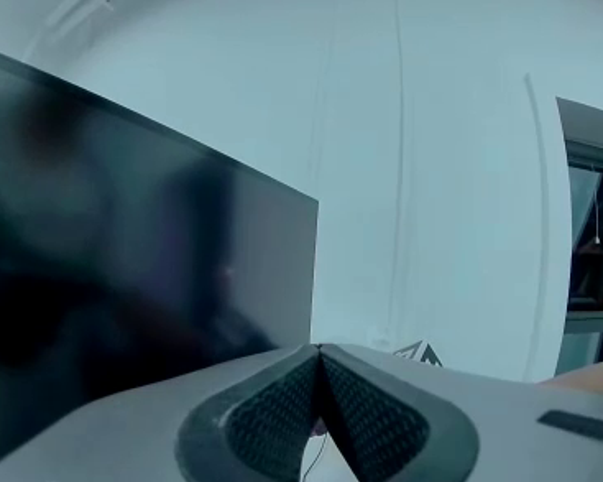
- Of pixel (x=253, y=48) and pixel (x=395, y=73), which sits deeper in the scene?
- Pixel (x=253, y=48).
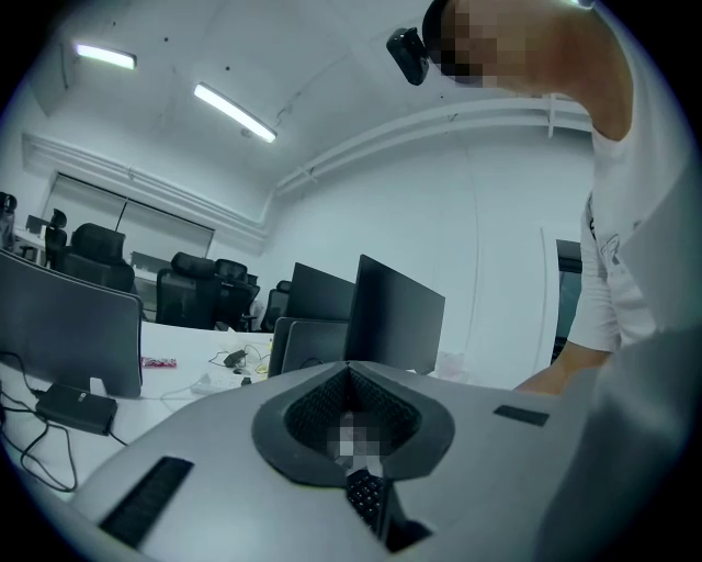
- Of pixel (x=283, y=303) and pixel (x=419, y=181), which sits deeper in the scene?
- Pixel (x=283, y=303).
